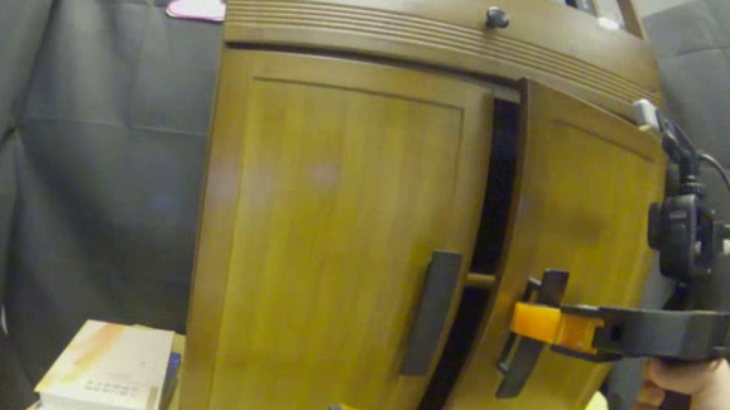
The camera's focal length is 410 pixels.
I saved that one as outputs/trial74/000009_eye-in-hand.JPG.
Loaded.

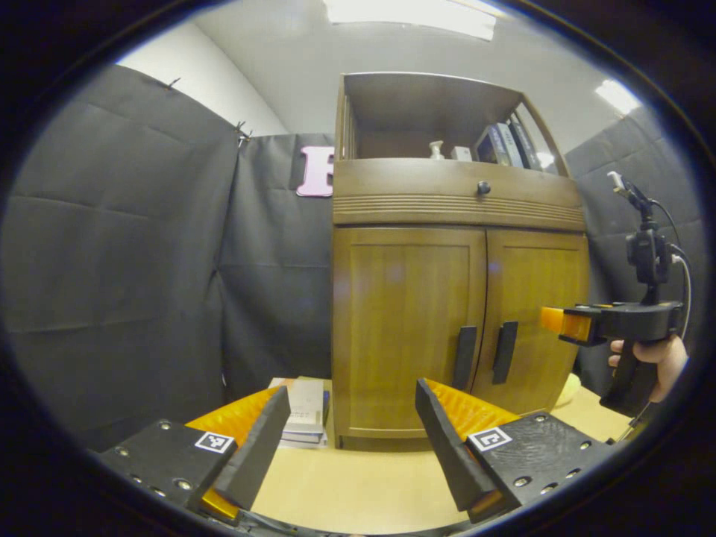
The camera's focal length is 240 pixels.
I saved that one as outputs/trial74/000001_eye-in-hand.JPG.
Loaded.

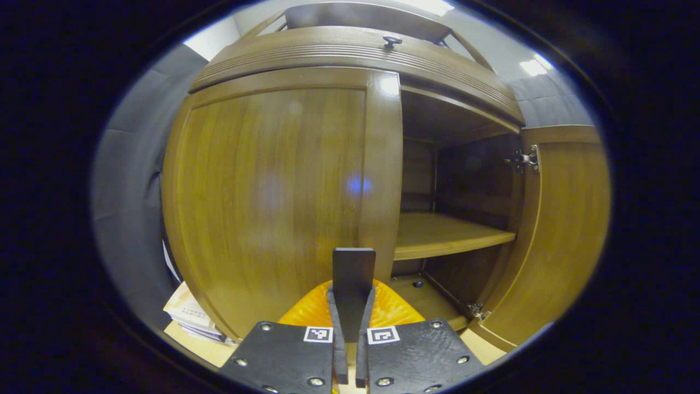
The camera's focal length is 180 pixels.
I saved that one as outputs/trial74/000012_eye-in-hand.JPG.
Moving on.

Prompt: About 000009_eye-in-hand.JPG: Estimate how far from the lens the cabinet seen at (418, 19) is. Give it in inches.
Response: 16

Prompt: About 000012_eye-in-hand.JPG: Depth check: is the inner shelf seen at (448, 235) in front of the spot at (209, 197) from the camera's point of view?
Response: No

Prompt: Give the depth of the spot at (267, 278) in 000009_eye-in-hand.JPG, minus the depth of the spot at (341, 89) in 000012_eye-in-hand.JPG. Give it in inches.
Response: 10

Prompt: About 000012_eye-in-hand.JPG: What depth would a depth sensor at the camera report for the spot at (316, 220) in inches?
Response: 6

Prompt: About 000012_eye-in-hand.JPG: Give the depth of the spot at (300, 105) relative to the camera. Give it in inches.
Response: 6

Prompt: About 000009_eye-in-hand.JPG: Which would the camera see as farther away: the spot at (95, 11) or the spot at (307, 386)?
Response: spot at (95, 11)

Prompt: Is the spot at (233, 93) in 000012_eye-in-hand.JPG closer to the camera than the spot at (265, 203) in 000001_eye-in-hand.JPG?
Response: Yes

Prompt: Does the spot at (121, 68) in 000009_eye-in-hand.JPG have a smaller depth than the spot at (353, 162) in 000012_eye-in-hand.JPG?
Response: No

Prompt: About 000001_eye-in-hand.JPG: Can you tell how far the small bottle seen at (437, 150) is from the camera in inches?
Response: 25

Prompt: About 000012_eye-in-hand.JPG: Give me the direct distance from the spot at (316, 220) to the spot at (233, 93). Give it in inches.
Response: 7

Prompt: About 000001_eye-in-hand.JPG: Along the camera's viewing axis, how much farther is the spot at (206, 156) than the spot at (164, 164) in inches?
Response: 9

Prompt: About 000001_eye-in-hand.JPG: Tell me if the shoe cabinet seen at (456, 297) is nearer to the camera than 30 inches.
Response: Yes

